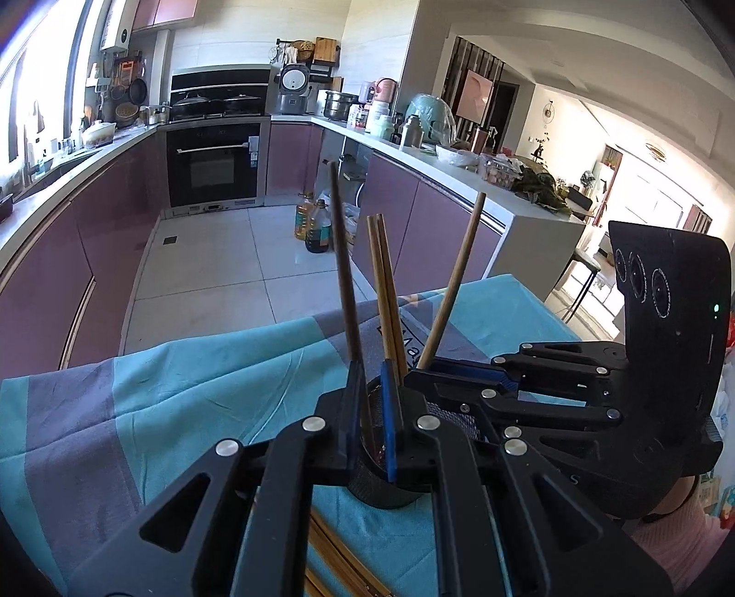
How far off is point 435,377 from whoever took this picture?
A. 14 cm B. 26 cm C. 47 cm
Answer:
A. 14 cm
Please tell me the depth of point 578,395 as seen from the camera.
A. 25 cm B. 5 cm C. 12 cm D. 3 cm
Answer:
C. 12 cm
Check whether the distance from the camera to point 272,230 exceeds 370 cm.
A. Yes B. No
Answer:
B. No
Looking at this photo, what's the depth of point 392,516?
A. 26 cm B. 17 cm
Answer:
B. 17 cm
How far away from the viewer does point 607,324 sit?
A. 132 cm B. 240 cm
Answer:
B. 240 cm
Can you measure point 435,377 to point 392,516?
A. 24 cm B. 13 cm C. 43 cm D. 7 cm
Answer:
B. 13 cm
